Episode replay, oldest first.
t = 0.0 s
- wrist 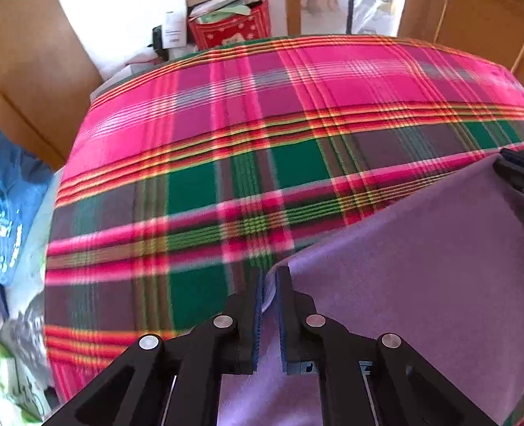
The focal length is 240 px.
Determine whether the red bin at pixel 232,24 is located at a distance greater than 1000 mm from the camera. no
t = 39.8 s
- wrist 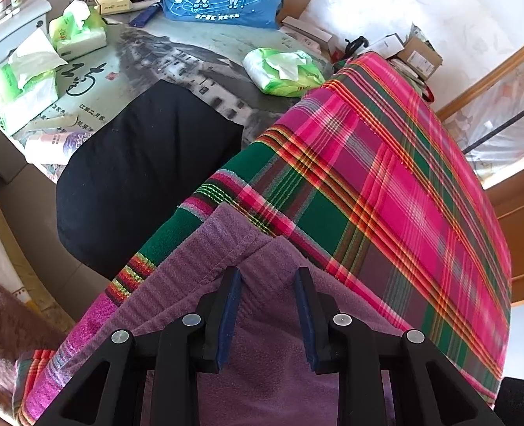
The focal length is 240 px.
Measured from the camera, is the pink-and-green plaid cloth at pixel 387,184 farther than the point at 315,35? no
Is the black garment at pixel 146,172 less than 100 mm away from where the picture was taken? no
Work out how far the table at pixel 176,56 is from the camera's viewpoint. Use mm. 333 mm.
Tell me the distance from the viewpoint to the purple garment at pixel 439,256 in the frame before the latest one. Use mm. Depth: 118 mm.
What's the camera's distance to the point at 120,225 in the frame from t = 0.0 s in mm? Estimated at 158 mm.
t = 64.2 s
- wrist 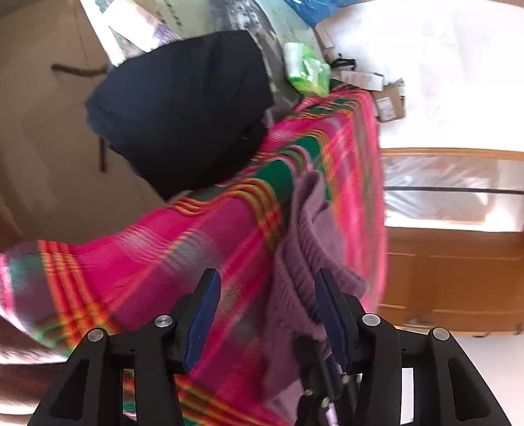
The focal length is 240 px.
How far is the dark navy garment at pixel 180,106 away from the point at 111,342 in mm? Best guess: 223 mm.
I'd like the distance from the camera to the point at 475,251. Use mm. 1309 mm.
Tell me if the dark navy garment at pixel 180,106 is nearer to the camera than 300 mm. yes
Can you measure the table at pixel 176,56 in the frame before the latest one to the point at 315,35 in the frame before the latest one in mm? They're about 900 mm apart.
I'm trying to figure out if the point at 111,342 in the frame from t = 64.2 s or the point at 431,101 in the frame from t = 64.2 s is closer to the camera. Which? That would be the point at 111,342 in the frame from t = 64.2 s.
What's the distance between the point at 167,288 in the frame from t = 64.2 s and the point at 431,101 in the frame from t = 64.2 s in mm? It's about 1539 mm.
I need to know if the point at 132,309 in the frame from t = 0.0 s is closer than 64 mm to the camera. no
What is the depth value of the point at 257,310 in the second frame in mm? Around 114 mm.
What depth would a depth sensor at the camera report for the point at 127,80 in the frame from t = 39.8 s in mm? Maybe 283 mm.
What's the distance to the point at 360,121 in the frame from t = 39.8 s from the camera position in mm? About 240 mm from the camera.
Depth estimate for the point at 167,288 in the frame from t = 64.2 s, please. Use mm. 119 mm.
